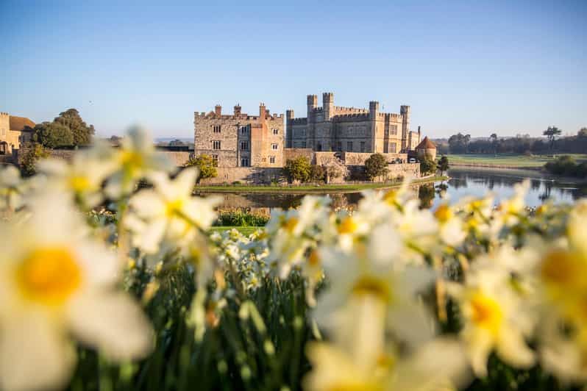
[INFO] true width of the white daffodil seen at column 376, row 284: 8 cm
